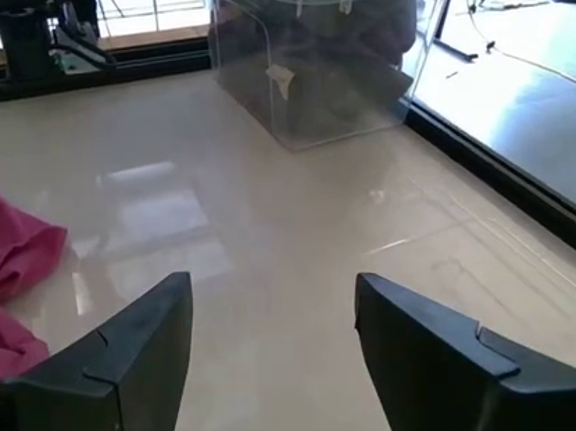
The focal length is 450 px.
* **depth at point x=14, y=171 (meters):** 0.38
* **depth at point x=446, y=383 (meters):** 0.07
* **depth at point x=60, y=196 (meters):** 0.36
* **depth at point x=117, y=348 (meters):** 0.07
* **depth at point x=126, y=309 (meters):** 0.08
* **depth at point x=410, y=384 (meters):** 0.08
